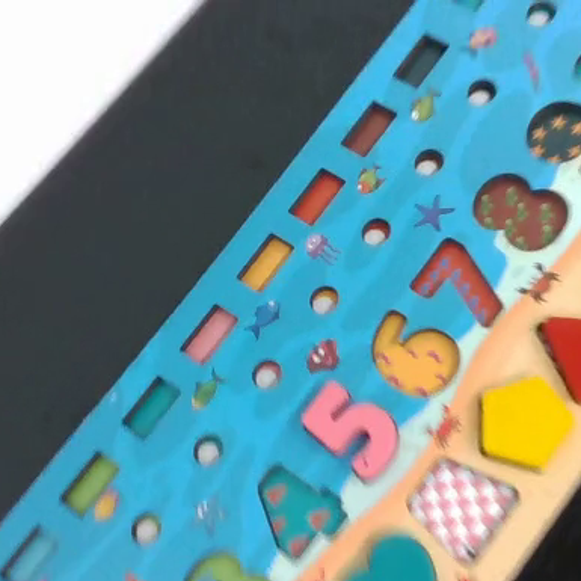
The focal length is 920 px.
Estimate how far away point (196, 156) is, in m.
0.42
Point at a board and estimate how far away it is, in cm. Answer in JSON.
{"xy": [279, 528], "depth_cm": 34.6}
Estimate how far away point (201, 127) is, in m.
0.43
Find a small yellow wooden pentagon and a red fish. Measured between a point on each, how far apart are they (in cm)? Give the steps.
Small yellow wooden pentagon: pixel (527, 418), depth ≈ 34.0 cm
Red fish: pixel (322, 358), depth ≈ 36.7 cm
Gap across the image ≈ 8.1 cm
Depth gap = 36.7 - 34.0 = 2.7 cm
Distance = √(gap across the image² + depth gap²) = √(8.1² + 2.7²) = 8.5 cm
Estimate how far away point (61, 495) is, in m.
0.37
